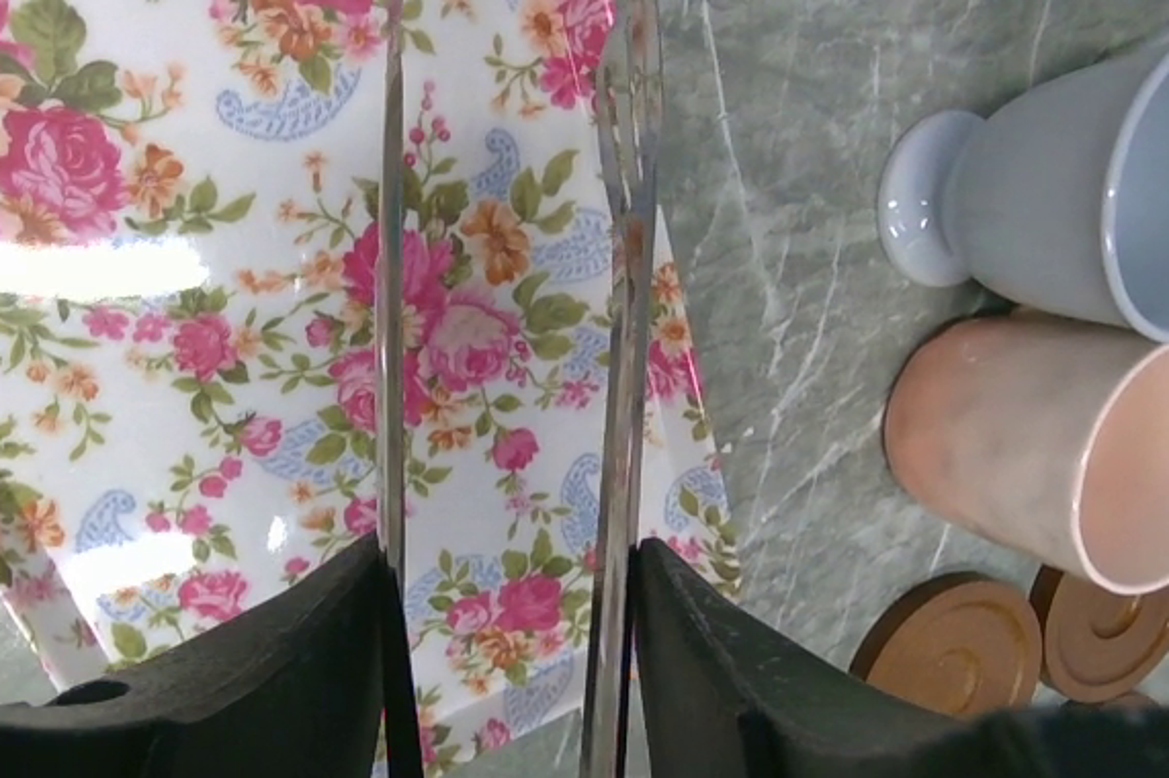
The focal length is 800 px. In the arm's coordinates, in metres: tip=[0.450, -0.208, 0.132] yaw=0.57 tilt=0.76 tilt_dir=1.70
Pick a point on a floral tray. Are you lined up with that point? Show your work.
Floral tray: at (138, 152)
Spot straight below the gripper: (399, 442)
Gap right in the image ≈ -0.066 m
Gap up in the image ≈ 0.082 m
Image right, in the arm's axes = (cos(yaw), sin(yaw)) = (cos(0.57), sin(0.57)) = (0.842, 0.540)
Image up, in the arm's axes = (-sin(yaw), cos(yaw)) = (-0.540, 0.842)
Move = gap right · image right + gap up · image up = -0.066 · (0.842, 0.540) + 0.082 · (-0.540, 0.842) = (-0.100, 0.033) m
Target = tip + move = (0.450, -0.208) + (-0.100, 0.033) = (0.350, -0.175) m
Distance to move = √((-0.100)² + 0.033²) = 0.105 m
Lined up (within 0.02 m)? 0.105 ≥ 0.02, so no
